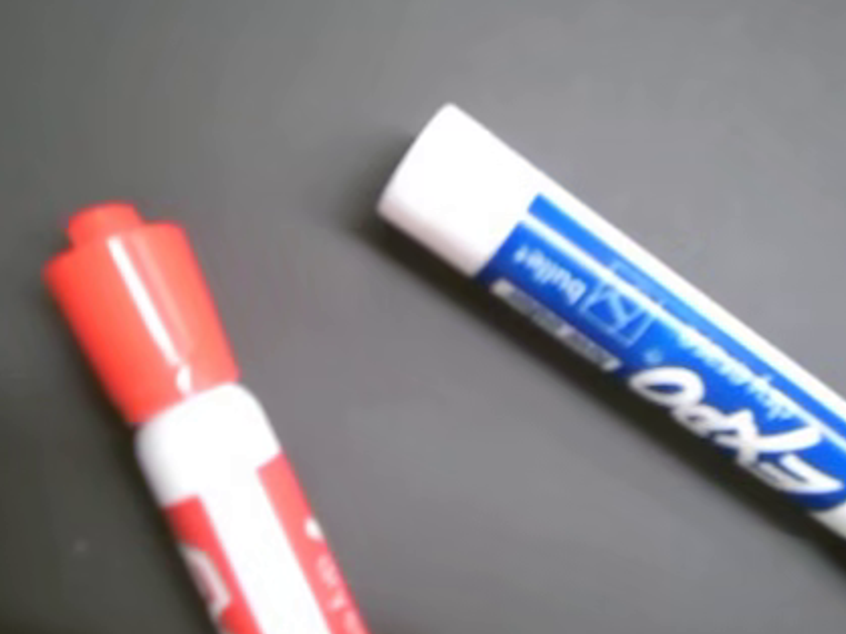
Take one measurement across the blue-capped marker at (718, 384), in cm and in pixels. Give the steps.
Actual size: about 1.7 cm
Edges: (687, 426), (756, 334)
Size in pixels = sqrt((756 - 687)^2 + (426 - 334)^2) = 115 px
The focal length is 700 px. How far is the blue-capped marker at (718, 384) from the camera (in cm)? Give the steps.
Depth = focal length * actual size / size in pixels = 700 * 1.7 / 115 = 10.3 cm
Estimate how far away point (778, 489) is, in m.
0.108
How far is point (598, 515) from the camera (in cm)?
11.4
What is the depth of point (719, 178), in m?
0.117
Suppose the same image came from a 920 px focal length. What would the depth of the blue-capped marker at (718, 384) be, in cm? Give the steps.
Depth = focal length * actual size / size in pixels = 920 * 1.7 / 115 = 13.6 cm
